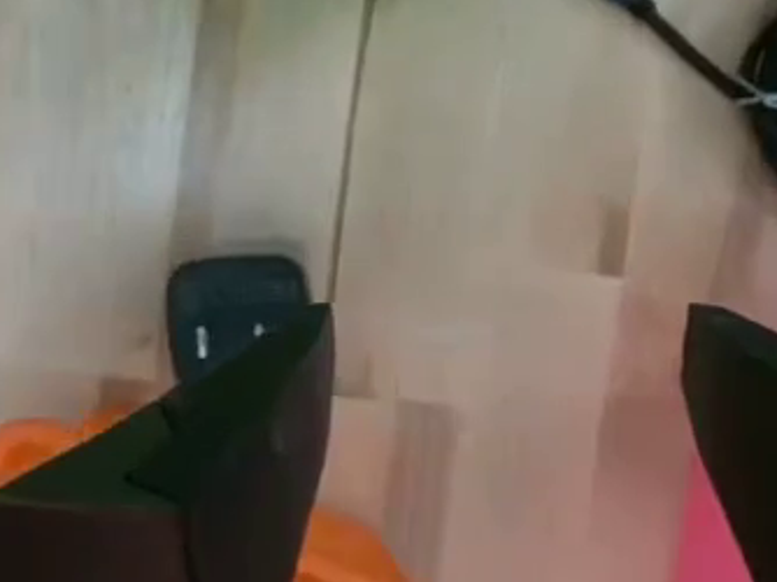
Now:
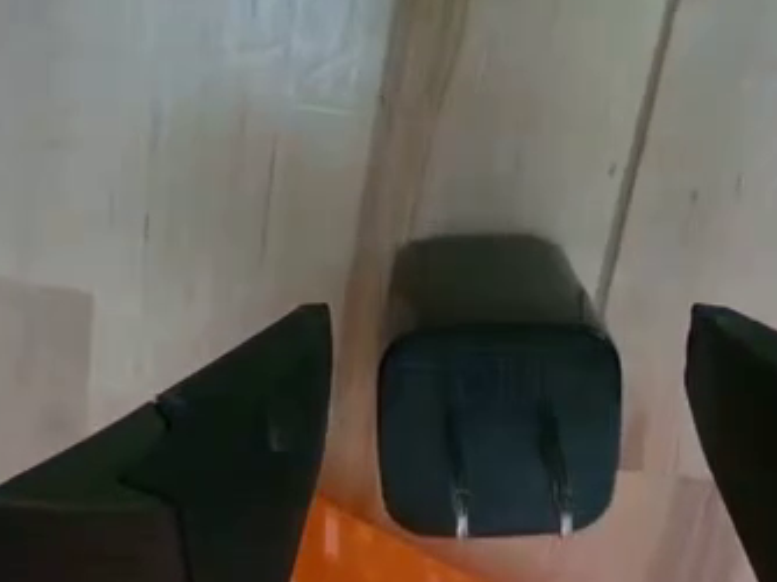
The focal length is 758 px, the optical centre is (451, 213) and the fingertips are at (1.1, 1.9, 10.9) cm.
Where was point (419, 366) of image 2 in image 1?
[190, 285]
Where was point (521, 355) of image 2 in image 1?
[248, 276]
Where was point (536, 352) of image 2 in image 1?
[257, 275]
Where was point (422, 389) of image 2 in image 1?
[192, 299]
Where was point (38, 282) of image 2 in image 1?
out of view
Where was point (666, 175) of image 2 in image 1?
[364, 200]
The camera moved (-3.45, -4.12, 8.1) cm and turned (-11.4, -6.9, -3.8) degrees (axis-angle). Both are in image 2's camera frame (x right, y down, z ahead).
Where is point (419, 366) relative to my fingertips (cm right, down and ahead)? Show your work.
Same point in image 1: (190, 285)
Lens distortion: small
Corrected for the turn = (190, 285) rotated by (11.4, 6.9, 3.8) degrees = (289, 120)
Parallax in y = 120 - 366 = -246 px
Pixels from centre = 120 - 213 = -93 px
Depth = (focal length * move down - pixels from centre * move ahead) / parallax = (758 * (-4.12) - (-93) * 8.1) / (-246) = (-3122.96 - (-753.3)) / (-246) = -2369.66 / (-246) = 9.6 cm
Right of the camera = (x - centre x) * depth / focal length = (419 - 451) * 9.6 / 758 = -0.4 cm
Down from the camera = (y - centre y) * depth / focal length = (366 - 213) * 9.6 / 758 = 1.9 cm
Offset = (right, down, depth) - fingertips = (-0.4, 1.9, 9.6) - (1.1, 1.9, 10.9) = (-1.5, 0.0, -1.3) cm
Between the fingers? yes
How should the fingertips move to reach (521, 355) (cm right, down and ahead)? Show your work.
Same point in image 1: (248, 276)
Lens distortion: small
Corrected for the turn = (248, 276) rotated by (11.4, 6.9, 3.8) degrees = (344, 114)
Parallax in y = 114 - 355 = -241 px
Pixels from centre = 114 - 213 = -99 px
Depth = (focal length * move down - pixels from centre * move ahead) / parallax = (758 * (-4.12) - (-99) * 8.1) / (-241) = (-3122.96 - (-801.9)) / (-241) = -2321.06 / (-241) = 9.6 cm
Right of the camera = (x - centre x) * depth / focal length = (521 - 451) * 9.6 / 758 = 0.9 cm
Down from the camera = (y - centre y) * depth / focal length = (355 - 213) * 9.6 / 758 = 1.8 cm
Offset = (right, down, depth) - fingertips = (0.9, 1.8, 9.6) - (1.1, 1.9, 10.9) = (-0.2, -0.1, -1.3) cm
Between the fingers? yes
